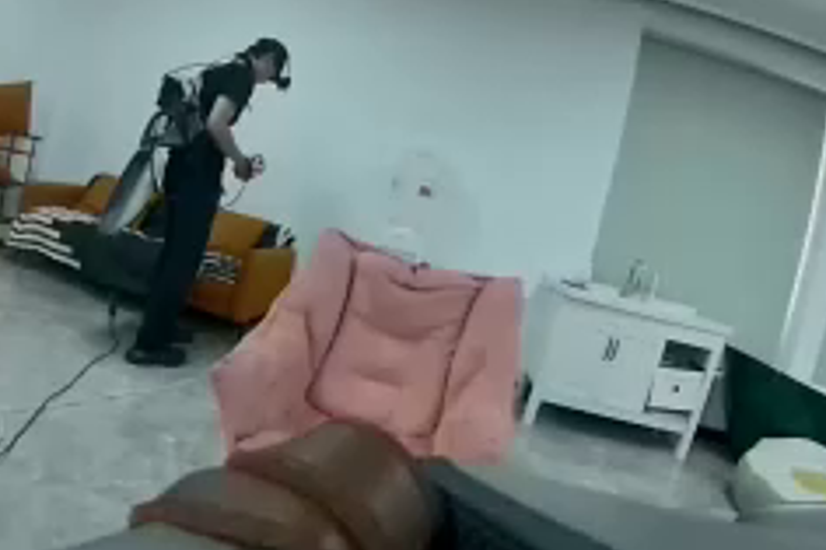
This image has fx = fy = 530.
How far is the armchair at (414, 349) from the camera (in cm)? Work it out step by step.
Real size: about 67.9 cm
Edges: (240, 341), (520, 354)
Size in the image = sqrt((520 - 240)^2 + (354 - 341)^2) = 280 px
Depth = focal length * real size / size in the image = 530 * 67.9 / 280 = 128.5 cm
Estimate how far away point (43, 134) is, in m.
3.447
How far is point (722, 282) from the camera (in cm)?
308.1
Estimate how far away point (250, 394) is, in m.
0.991
